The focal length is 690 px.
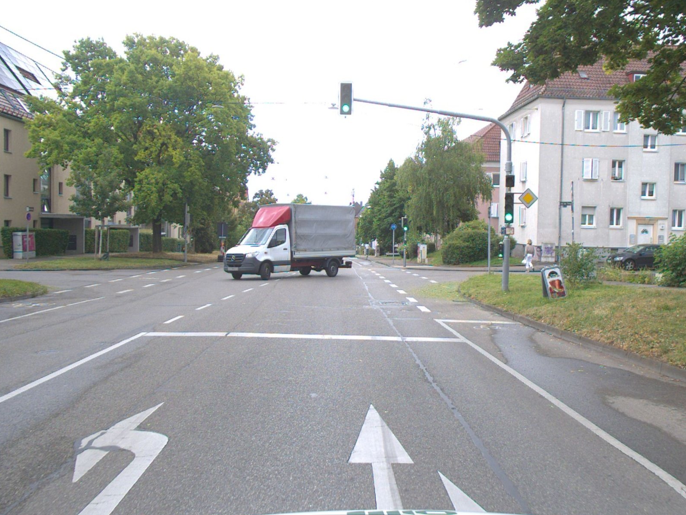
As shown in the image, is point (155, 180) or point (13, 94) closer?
point (155, 180)

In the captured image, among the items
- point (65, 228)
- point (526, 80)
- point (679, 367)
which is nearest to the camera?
point (679, 367)

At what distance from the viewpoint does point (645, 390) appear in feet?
26.0

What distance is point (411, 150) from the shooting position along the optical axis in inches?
2259

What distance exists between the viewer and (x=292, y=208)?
3065 centimetres

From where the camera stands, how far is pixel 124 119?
41.9m

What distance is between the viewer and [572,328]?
42.2 feet

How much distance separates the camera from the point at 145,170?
47.5 meters

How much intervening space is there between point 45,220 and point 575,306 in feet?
156

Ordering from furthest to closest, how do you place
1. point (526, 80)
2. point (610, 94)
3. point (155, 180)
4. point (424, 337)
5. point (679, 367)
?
point (155, 180) > point (610, 94) > point (424, 337) > point (526, 80) > point (679, 367)

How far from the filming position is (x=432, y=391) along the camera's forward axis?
25.1ft

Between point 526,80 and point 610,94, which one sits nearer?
point 526,80

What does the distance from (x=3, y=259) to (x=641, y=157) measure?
130ft

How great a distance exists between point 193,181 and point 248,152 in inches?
198

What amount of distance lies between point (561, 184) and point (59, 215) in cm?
3510

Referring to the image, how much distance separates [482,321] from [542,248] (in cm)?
2976

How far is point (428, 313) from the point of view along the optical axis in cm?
1727

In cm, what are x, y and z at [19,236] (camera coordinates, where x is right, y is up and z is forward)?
(-1930, 119, 4216)

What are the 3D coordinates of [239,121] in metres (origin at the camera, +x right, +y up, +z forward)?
(-7.04, 8.80, 47.39)

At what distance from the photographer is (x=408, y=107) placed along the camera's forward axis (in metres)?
20.5

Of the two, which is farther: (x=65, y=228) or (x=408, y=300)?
(x=65, y=228)

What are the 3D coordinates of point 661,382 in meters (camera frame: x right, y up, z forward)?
(3.92, -1.47, 8.43)

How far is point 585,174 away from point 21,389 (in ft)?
136
